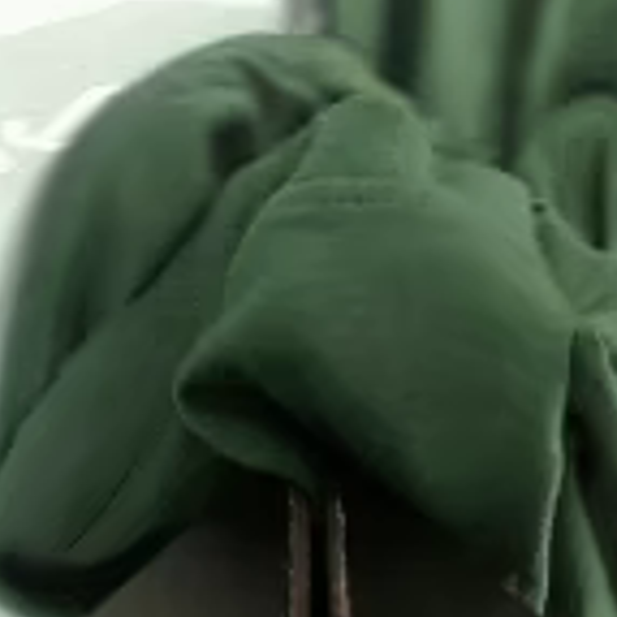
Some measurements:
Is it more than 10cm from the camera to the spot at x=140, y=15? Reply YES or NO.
YES

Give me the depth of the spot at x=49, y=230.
20.4cm

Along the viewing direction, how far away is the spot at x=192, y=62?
22.0cm

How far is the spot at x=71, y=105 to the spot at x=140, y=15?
2.5cm

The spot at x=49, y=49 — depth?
19.9cm

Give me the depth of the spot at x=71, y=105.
20.5cm

